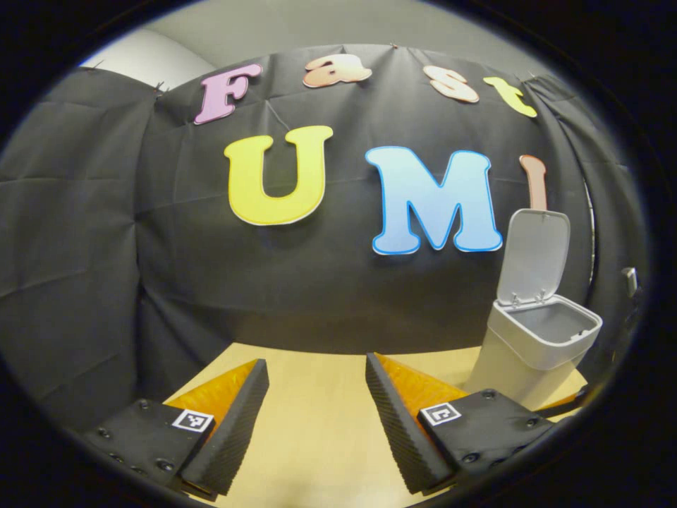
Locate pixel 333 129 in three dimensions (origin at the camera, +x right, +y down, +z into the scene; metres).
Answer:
(-0.003, -0.437, 0.602)

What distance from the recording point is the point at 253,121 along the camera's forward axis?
0.61 meters

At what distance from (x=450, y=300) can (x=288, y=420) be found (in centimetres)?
58.8

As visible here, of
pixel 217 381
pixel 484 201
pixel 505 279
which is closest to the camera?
pixel 217 381

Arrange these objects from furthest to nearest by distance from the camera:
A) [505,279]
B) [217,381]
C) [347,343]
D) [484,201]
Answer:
[347,343], [484,201], [505,279], [217,381]

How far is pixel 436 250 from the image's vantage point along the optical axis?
1.996 feet

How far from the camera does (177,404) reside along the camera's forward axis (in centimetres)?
6.2

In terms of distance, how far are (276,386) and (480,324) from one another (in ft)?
2.26

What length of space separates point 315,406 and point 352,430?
0.417ft

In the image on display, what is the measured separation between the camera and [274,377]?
55.1 cm

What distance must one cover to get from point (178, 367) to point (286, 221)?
941 millimetres

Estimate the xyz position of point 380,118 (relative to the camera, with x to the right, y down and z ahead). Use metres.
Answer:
(0.146, -0.483, 0.588)

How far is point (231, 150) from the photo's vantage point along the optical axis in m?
0.61

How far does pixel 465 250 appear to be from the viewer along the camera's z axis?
0.58m

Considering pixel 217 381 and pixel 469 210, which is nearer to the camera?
pixel 217 381

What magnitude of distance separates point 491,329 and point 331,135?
0.70m

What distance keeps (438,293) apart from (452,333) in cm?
18.6

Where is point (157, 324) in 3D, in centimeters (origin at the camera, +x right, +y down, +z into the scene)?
(-79.6, 35.4, 72.1)

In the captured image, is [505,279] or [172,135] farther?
[172,135]

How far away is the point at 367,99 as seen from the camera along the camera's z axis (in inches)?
22.96

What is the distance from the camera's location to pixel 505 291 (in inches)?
13.98

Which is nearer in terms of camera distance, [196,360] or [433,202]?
[433,202]

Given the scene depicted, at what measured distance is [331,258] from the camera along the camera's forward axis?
638 mm
